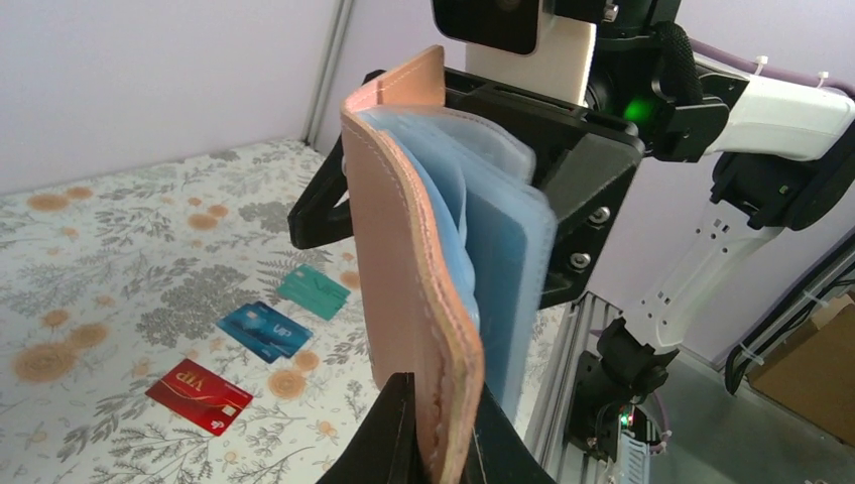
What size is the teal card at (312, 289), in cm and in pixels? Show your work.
Physical span: about 9.0 cm
Edges: (287, 276), (342, 306)
Apparent span = sqrt((342 - 287)^2 + (306 - 276)^2) = 63 px
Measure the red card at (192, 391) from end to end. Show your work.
Physical span: about 8.3 cm
Edges: (165, 376), (236, 416)
Apparent span = sqrt((236 - 165)^2 + (416 - 376)^2) = 81 px
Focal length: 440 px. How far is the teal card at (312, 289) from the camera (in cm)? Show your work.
Distance from the camera = focal length * physical span / apparent span = 440 * 9.0 / 63 = 62.9 cm
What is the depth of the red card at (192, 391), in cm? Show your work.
Distance from the camera = focal length * physical span / apparent span = 440 * 8.3 / 81 = 45.1 cm
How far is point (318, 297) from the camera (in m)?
0.608
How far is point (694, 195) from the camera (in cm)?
76.9
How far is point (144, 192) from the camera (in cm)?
64.8
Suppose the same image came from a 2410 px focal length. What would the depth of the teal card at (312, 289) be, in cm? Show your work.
Distance from the camera = focal length * physical span / apparent span = 2410 * 9.0 / 63 = 344.3 cm
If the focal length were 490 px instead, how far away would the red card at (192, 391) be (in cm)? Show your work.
Distance from the camera = focal length * physical span / apparent span = 490 * 8.3 / 81 = 50.2 cm
